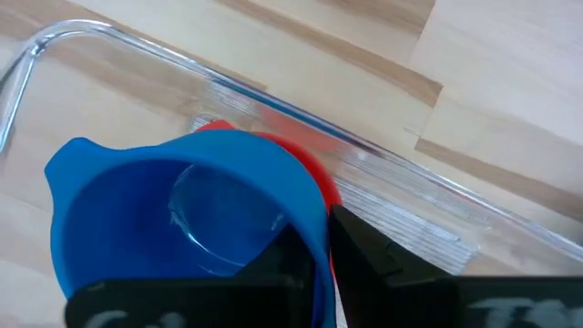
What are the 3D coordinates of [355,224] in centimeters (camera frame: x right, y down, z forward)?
(1.8, 1.7, 8.7)

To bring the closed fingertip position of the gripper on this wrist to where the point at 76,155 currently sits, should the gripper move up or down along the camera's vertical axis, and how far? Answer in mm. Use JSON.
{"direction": "up", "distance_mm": 23}

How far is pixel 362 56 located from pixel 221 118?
0.09m

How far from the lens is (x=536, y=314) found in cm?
3.6

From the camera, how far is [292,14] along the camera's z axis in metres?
0.17

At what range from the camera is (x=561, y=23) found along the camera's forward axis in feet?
0.56

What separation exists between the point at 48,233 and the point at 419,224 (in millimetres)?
244

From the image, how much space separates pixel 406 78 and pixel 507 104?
0.205 feet

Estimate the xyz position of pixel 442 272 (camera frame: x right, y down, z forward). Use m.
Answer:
(0.031, 0.022, 0.061)

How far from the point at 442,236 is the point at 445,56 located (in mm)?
110

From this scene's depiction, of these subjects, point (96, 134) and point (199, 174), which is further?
point (96, 134)

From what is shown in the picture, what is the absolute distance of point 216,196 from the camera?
126 mm

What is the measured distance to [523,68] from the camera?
0.17 m

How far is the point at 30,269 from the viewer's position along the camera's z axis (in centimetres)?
19.9

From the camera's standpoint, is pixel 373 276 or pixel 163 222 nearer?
pixel 373 276

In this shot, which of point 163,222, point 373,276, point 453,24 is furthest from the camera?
point 453,24

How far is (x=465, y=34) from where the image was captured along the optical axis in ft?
0.56

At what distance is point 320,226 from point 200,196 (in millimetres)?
61

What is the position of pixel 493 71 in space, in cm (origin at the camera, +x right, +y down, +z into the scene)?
(11.9, -5.7, 17.4)

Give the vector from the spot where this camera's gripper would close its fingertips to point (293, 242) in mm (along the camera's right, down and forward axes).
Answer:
(-10, 0, -36)

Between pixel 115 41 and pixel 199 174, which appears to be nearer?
pixel 199 174

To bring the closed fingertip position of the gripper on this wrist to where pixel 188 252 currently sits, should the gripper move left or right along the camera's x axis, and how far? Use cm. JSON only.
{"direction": "left", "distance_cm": 5.6}

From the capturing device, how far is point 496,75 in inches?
6.84

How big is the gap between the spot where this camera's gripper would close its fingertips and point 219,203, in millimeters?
45

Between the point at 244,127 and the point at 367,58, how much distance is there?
0.09 m

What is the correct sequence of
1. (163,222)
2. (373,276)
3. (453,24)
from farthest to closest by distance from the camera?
1. (453,24)
2. (163,222)
3. (373,276)

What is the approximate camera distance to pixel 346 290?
0.08 meters
